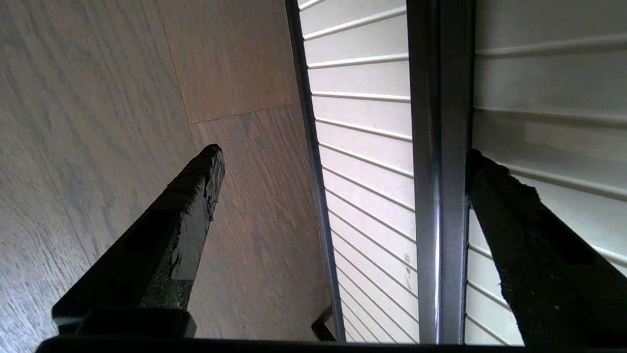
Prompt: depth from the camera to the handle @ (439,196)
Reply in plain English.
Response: Maybe 0.136 m.

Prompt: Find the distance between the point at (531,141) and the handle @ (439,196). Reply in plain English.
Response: Estimated: 0.041 m.

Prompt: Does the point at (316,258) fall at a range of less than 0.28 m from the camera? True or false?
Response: false

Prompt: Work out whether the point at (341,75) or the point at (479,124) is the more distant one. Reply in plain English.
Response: Farther: the point at (341,75)

